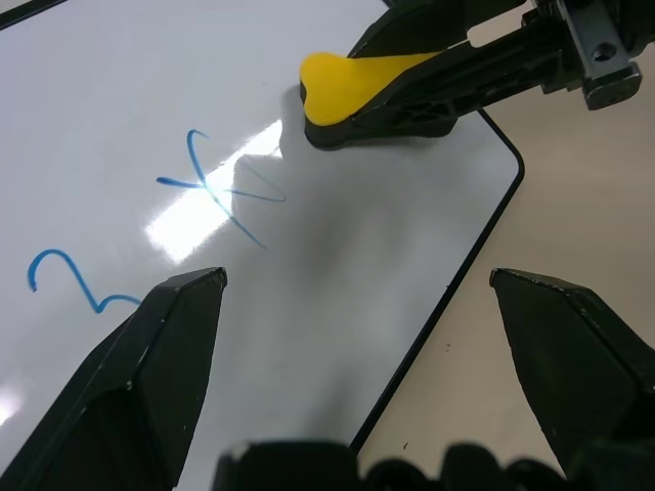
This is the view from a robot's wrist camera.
The estimated depth of point (575,16) from the camera is 11 cm.
Looking through the camera, point (581,346) is about 7 cm away.
A string stretched from point (621,18) to point (258,431) would measure 17 cm.
The camera depth at point (258,431) is 14 cm.
A straight line from point (516,324) to point (400,219) would be 10 cm long.
Straight-line distance, point (575,16) to point (581,346): 9 cm.
From the lens, point (621,18) is about 11 cm away.
Point (400,219) lies at roughly 19 cm from the camera.
